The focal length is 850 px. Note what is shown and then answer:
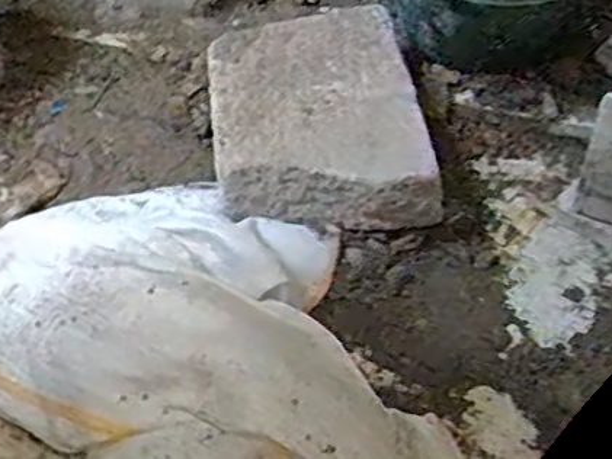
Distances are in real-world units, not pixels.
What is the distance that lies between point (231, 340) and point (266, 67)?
0.323 m

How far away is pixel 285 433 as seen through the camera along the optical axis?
0.654 m

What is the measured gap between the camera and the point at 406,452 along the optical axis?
601mm

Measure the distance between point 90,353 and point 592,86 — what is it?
1.877ft

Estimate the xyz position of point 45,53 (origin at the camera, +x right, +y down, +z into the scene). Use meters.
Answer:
(-0.309, -0.210, 1.013)

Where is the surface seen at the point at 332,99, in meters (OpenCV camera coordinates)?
(0.025, -0.126, 0.827)

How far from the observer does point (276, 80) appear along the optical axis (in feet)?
2.817

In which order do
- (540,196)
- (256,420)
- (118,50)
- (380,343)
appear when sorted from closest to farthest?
(256,420), (380,343), (540,196), (118,50)

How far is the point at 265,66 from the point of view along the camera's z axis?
2.876 feet

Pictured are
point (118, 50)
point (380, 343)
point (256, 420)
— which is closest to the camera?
point (256, 420)

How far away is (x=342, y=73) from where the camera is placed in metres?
0.847

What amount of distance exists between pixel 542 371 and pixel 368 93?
30.5 cm

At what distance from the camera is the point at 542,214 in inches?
33.26

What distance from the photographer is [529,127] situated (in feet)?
2.960

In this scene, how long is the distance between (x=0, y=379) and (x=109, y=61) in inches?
17.43

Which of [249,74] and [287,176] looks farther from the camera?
[249,74]

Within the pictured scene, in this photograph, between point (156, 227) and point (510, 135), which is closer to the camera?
point (156, 227)

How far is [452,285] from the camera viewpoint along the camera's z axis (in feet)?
2.569

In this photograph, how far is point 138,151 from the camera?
2.960 ft

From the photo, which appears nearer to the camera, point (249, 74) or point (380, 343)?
point (380, 343)

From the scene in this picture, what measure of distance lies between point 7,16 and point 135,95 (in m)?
0.241

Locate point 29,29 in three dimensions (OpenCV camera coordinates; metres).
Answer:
(-0.340, -0.246, 1.052)

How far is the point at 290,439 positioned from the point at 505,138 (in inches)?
16.74
